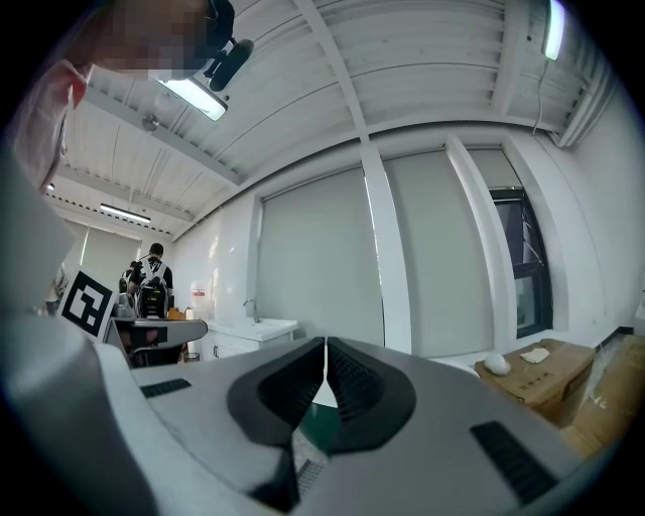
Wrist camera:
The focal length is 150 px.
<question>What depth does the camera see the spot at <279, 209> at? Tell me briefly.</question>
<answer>6.6 ft.</answer>
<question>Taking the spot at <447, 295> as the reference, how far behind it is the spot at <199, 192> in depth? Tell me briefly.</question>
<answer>3.7 ft, approximately.</answer>
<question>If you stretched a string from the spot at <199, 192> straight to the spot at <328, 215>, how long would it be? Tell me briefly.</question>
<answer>roughly 8.3 ft</answer>
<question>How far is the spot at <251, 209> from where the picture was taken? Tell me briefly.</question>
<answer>Looks like 6.7 ft.</answer>
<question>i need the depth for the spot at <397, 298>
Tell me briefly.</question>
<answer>Its depth is about 3.7 ft.</answer>
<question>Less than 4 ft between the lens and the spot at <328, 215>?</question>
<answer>No.</answer>
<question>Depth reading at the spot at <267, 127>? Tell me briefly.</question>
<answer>4.5 ft or so.</answer>
